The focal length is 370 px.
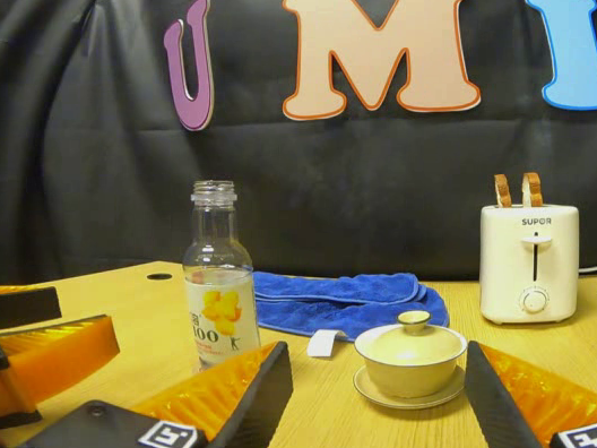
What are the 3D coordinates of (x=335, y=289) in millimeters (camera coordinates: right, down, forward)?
(54, 114, 549)

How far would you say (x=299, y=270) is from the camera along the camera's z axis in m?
0.787

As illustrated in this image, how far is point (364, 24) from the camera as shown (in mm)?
596

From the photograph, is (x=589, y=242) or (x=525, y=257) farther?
(x=589, y=242)

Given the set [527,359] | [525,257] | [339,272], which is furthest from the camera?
[339,272]

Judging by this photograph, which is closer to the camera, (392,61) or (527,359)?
(527,359)

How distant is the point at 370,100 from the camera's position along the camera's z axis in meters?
0.624

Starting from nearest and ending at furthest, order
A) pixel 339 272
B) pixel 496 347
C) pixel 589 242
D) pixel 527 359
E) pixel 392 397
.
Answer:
pixel 392 397 → pixel 527 359 → pixel 496 347 → pixel 589 242 → pixel 339 272

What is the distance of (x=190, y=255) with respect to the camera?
30.7cm

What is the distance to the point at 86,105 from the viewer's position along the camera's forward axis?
0.807 m

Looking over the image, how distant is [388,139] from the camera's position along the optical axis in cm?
63.6

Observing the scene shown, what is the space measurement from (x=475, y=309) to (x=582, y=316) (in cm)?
16.9

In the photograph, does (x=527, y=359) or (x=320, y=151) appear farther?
(x=320, y=151)

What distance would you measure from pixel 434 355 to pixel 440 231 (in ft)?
1.470

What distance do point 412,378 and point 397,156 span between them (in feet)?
1.612

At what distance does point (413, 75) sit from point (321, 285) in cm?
45.6

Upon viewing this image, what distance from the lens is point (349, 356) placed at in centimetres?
37.7

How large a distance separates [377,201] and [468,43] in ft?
1.299

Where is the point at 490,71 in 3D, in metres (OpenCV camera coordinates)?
(0.343, -0.321, 0.545)

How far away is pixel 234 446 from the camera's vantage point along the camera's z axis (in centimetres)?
8.6

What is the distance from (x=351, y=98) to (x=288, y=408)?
58.5cm

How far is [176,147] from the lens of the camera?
0.791 m

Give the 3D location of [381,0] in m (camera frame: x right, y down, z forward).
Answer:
(0.141, -0.508, 0.586)
